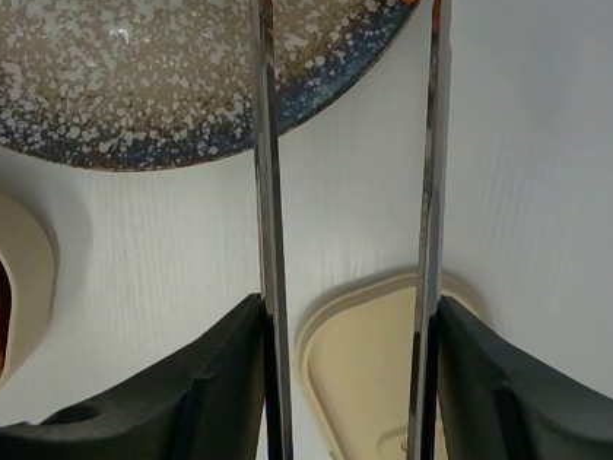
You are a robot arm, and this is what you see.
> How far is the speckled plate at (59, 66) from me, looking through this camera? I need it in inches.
The speckled plate at (59, 66) sits about 10.0in away.
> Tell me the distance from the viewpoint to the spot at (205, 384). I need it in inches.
Looks like 3.6in.
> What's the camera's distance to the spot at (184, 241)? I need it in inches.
Roughly 11.2in.
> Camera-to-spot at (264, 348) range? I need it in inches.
Roughly 5.5in.
